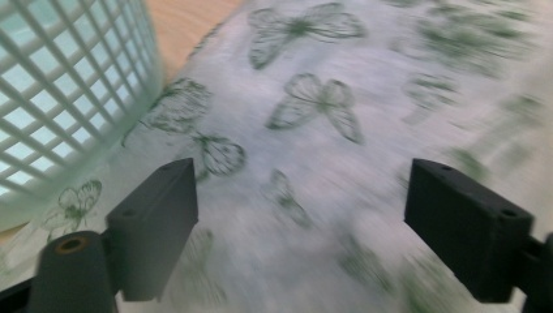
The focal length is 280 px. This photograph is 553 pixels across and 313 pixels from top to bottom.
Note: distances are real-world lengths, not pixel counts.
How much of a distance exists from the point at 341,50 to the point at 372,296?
0.523 ft

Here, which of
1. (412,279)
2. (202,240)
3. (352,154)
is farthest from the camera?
(352,154)

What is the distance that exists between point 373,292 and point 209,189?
0.095 meters

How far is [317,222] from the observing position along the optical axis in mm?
142

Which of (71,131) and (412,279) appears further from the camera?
(71,131)

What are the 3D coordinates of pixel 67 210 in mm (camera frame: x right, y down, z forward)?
(-115, 30, 155)

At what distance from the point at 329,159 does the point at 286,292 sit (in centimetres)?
7.2

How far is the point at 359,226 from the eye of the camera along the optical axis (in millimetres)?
139

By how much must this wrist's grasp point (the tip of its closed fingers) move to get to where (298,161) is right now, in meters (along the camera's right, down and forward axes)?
(0.004, -0.004, 0.048)

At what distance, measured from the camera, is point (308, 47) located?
207 mm

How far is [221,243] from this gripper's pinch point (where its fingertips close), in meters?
0.059

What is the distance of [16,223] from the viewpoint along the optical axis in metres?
0.159

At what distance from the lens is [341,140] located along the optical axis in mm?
166

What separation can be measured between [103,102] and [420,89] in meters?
0.189

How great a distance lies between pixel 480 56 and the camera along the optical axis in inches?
7.35

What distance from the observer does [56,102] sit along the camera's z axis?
0.447ft

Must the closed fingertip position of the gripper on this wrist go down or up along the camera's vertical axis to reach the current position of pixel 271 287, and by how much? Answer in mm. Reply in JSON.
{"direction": "down", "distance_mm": 54}

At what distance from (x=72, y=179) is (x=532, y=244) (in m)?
0.204

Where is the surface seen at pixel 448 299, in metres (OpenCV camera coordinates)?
(0.060, 0.050, 0.098)

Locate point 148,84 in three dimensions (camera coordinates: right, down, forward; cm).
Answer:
(-8.2, -4.6, 18.0)

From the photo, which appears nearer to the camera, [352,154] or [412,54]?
[352,154]

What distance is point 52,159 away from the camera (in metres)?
0.150

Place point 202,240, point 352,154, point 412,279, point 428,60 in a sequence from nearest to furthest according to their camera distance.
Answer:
point 412,279
point 202,240
point 352,154
point 428,60

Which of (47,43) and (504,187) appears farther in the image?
(504,187)

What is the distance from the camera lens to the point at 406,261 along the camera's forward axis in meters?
0.117

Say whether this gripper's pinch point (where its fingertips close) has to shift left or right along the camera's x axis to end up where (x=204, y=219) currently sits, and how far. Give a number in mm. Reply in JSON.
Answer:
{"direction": "left", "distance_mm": 45}
